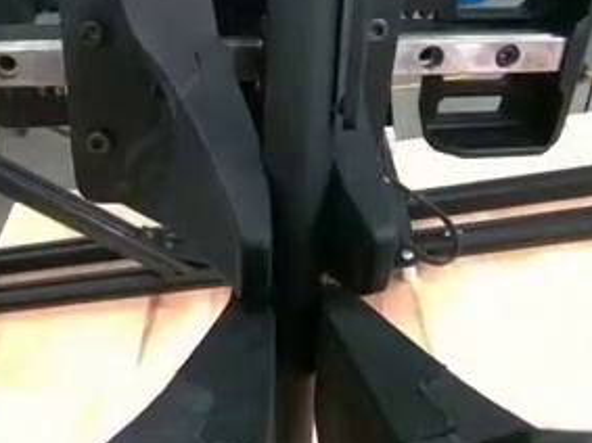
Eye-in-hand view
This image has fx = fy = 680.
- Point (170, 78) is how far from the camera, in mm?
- Roughly 115 mm from the viewpoint.
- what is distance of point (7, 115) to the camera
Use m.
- Depth: 0.164 m.
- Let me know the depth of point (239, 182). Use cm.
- About 10.1 cm from the camera.
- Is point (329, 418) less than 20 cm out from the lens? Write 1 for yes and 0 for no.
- 1
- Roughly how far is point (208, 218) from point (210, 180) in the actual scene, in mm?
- About 7 mm apart.
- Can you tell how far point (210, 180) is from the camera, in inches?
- 4.2 in.
